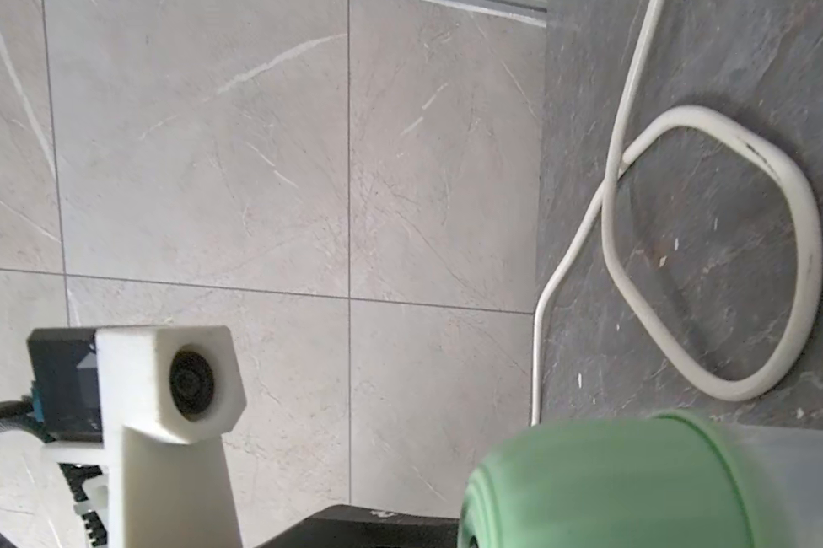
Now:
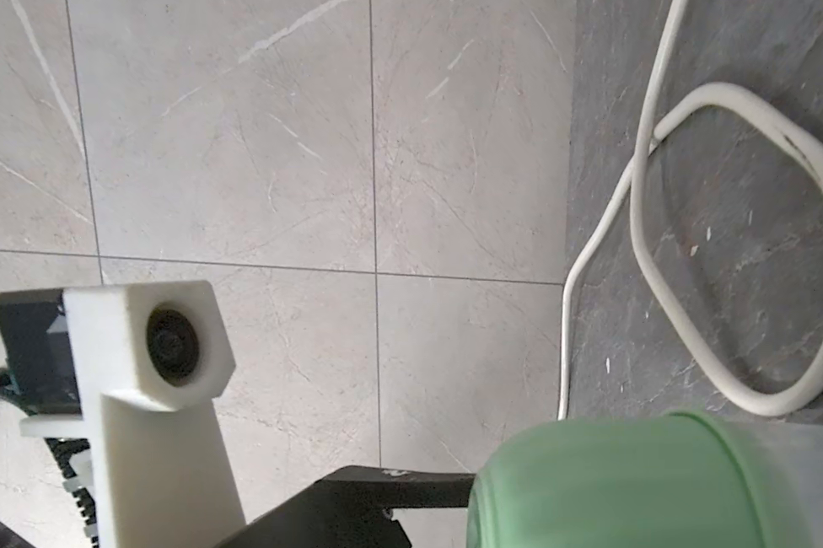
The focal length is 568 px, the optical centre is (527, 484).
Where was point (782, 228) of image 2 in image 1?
[747, 229]
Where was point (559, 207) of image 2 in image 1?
[529, 241]
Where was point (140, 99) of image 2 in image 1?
[115, 124]
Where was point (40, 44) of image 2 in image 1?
[15, 66]
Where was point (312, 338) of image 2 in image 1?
[283, 361]
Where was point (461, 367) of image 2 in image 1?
[433, 391]
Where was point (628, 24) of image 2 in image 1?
[596, 65]
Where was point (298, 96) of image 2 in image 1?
[276, 127]
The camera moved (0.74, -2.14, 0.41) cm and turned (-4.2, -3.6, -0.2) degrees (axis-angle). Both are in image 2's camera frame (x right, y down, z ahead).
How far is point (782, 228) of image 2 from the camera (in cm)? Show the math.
Same point in image 1: (747, 229)
Lens distortion: small, but non-square pixels can throw off triangulation
Depth by eye ≈ 19.6 cm
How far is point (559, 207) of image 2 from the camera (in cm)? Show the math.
Same point in image 1: (529, 241)
Lens distortion: small, but non-square pixels can throw off triangulation
Depth by eye ≈ 58.5 cm
